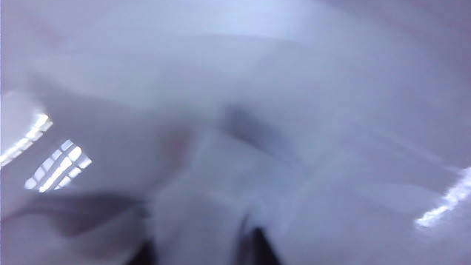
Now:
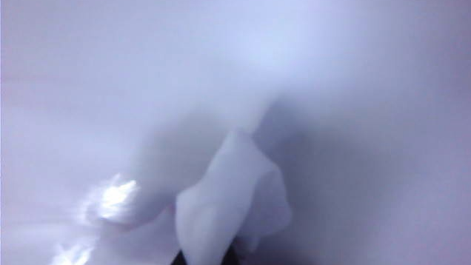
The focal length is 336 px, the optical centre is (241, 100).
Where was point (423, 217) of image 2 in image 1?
out of view
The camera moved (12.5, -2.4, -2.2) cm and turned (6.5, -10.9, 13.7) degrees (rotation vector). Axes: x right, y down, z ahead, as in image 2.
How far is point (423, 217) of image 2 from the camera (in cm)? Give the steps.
Same point in image 1: out of view, so can't triangulate
Depth by eye ≈ 9.4 cm
